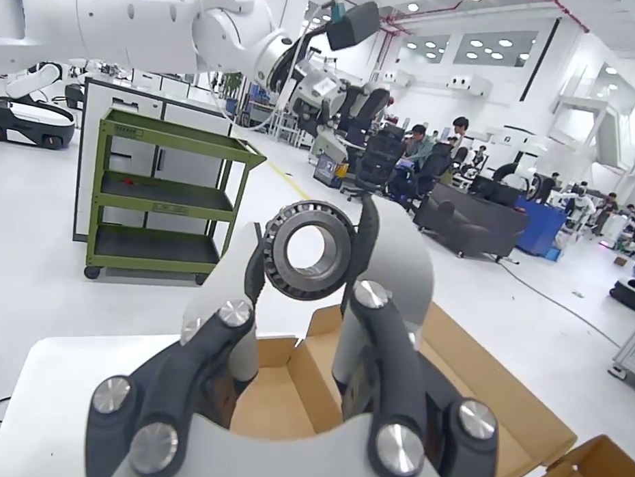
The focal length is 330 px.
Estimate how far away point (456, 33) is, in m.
5.69
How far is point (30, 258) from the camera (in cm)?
149.3
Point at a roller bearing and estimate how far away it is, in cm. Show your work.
Position in the image: (304, 283)
Endpoints: (309, 201), (309, 300)
Size in the image = 300 - 201 = 99 px
Real size ≈ 4.0 cm
Depth = focal length × real size / size in the image = 330 × 4.0 / 99 = 13.3 cm
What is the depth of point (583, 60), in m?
4.34
